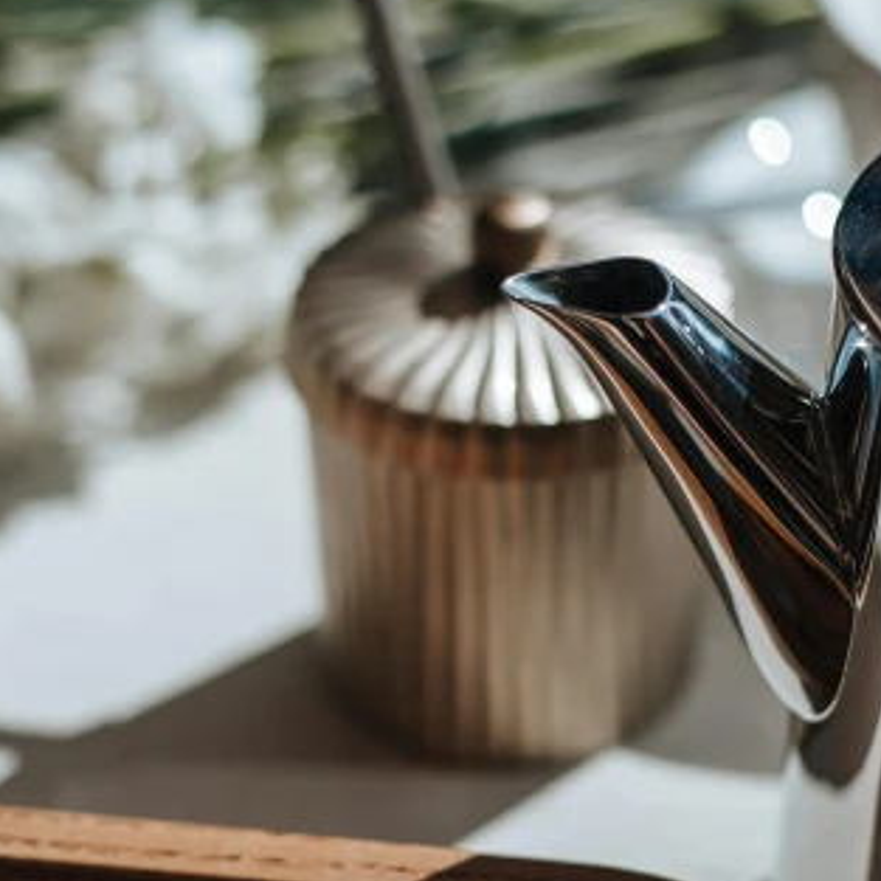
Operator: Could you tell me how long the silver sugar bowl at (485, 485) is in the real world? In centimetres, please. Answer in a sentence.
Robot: The physical length of the silver sugar bowl at (485, 485) comes to roughly 9.4 centimeters.
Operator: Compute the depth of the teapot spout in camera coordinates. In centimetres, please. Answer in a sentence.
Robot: The camera depth at the teapot spout is 52.5 centimeters.
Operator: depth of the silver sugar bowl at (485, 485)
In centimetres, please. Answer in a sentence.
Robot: In camera coordinates, the silver sugar bowl at (485, 485) has a depth of 59.8 centimeters.
